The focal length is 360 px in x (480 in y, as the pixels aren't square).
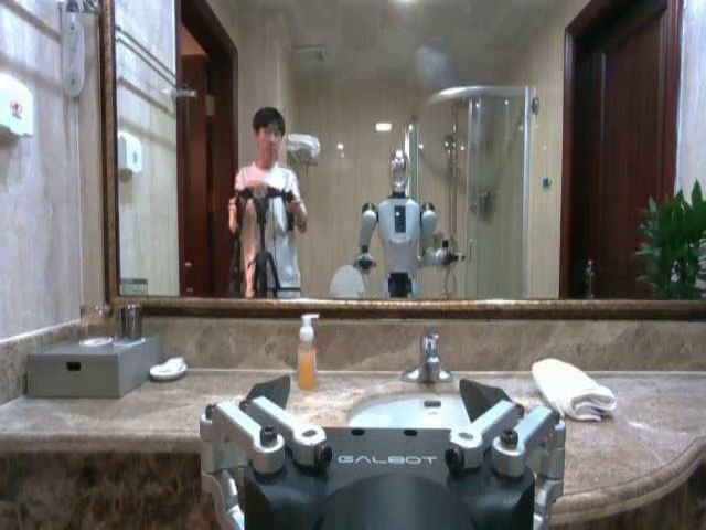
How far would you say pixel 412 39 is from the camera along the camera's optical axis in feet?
9.706

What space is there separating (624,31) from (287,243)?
199.7cm

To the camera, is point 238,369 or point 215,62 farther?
point 215,62

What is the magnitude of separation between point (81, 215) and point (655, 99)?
91.82 inches

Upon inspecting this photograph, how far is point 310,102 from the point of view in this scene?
122.92 inches

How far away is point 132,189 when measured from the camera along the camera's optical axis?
4.535 ft

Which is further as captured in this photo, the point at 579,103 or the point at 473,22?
the point at 473,22

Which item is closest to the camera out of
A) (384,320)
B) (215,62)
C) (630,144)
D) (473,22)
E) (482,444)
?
(482,444)

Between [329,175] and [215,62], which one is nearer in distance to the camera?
[215,62]

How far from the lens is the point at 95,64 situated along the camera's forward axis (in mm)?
1058

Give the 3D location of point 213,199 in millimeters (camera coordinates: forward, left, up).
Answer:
(2342, 945, 347)

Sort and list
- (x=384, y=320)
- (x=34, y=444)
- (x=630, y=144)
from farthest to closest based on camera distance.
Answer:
1. (x=630, y=144)
2. (x=384, y=320)
3. (x=34, y=444)

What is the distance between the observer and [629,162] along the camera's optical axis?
5.864 ft

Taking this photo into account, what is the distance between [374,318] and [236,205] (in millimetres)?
1298

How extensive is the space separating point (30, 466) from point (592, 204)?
2.546 metres

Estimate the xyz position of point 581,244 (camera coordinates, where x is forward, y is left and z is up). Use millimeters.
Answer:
(2115, -1346, 112)

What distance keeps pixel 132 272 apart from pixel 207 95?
1.274 metres

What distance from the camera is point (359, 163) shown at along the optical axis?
3.218m

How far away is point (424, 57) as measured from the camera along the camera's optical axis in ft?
10.210

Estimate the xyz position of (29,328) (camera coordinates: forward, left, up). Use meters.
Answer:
(0.949, 0.878, -0.118)

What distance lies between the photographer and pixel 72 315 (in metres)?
1.087

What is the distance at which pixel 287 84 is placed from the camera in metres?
2.685

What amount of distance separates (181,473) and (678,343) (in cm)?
141.4
